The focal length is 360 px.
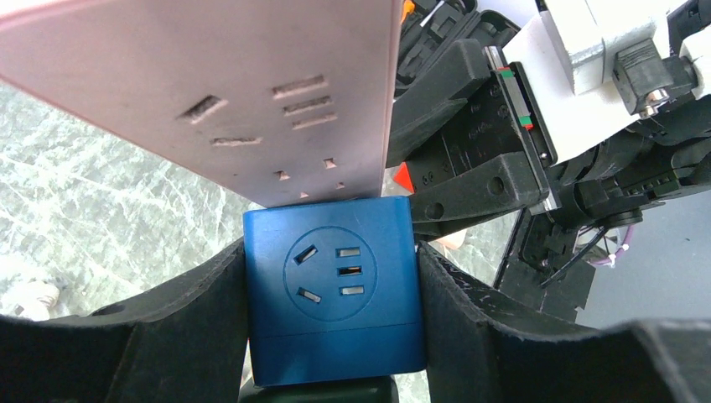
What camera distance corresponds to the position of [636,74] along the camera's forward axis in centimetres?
10.6

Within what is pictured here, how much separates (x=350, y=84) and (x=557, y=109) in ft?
0.40

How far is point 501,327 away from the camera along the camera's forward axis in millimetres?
62

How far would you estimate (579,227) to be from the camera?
50.2cm

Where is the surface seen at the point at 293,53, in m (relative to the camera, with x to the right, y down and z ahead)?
(-0.009, -0.022, 0.054)

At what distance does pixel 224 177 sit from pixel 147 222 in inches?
14.95

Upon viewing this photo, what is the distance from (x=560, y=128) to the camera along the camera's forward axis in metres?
0.15

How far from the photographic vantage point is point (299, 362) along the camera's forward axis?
0.11 metres

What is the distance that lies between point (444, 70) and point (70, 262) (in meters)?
0.43

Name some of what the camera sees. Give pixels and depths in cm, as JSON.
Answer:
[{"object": "blue plastic cube adapter", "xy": [334, 290], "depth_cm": 11.8}]

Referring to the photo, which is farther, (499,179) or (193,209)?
(193,209)

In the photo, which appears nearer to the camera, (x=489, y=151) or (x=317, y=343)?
(x=317, y=343)

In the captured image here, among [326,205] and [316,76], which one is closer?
[316,76]

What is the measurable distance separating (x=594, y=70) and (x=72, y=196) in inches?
19.47

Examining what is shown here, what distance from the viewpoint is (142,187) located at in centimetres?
42.6

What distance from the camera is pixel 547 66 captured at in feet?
0.49

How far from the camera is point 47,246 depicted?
0.39 meters

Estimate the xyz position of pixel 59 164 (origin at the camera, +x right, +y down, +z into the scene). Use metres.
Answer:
(-0.342, -0.045, 0.415)
